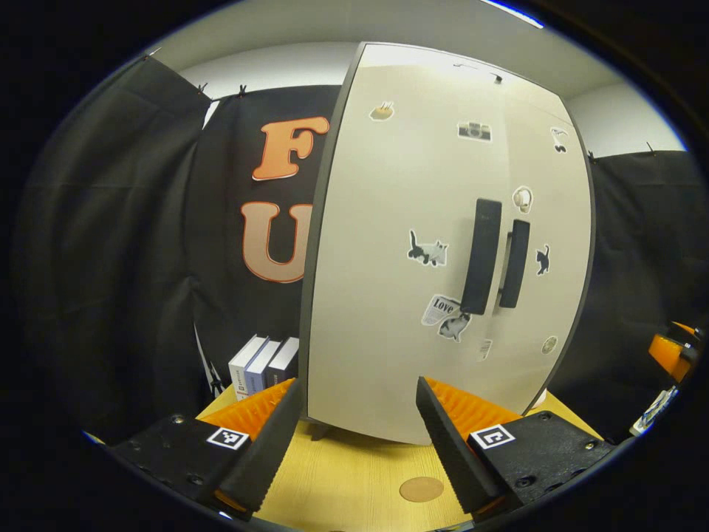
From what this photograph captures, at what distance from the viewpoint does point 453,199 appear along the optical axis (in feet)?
0.945

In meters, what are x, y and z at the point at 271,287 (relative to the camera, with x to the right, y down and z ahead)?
(-0.283, 0.081, 0.767)

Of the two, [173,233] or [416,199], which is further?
[173,233]

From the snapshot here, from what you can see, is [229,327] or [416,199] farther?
[229,327]

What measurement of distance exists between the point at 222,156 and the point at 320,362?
906 mm

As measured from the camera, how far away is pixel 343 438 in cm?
41.9

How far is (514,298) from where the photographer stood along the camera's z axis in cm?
26.7

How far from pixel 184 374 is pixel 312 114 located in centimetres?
125.6

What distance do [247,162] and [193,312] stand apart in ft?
2.209

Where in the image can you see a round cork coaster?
(421, 489)

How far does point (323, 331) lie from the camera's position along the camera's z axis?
0.344 m

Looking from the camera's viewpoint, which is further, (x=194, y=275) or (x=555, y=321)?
(x=194, y=275)

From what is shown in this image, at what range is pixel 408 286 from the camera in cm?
31.4

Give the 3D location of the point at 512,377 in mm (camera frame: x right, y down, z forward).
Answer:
(271, 220, 298)

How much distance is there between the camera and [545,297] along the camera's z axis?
28.3 centimetres

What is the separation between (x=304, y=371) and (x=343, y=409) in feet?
0.365

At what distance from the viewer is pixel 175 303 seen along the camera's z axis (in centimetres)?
66.6

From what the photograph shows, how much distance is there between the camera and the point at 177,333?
0.662 metres
